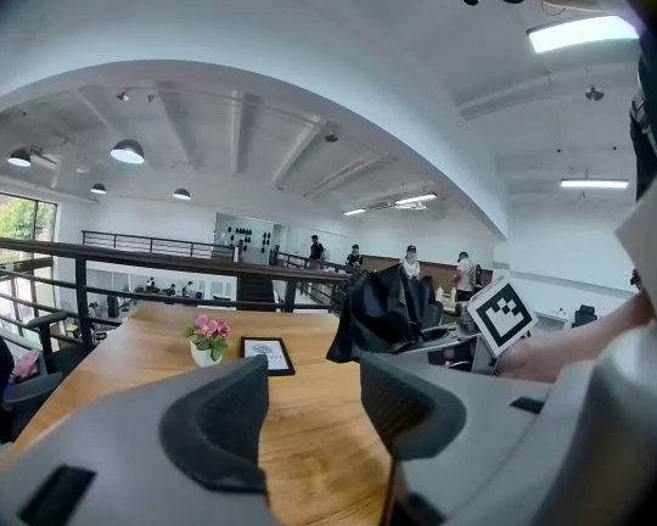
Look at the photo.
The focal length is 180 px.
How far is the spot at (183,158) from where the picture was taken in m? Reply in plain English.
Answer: It's about 3.95 m away.
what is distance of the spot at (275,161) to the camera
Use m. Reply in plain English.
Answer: 4.63 m, roughly.
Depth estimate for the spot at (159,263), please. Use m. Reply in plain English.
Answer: Looks like 0.69 m.
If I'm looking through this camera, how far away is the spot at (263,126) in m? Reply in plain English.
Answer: Depth: 3.20 m.
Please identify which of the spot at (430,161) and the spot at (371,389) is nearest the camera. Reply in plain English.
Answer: The spot at (371,389) is closer to the camera.
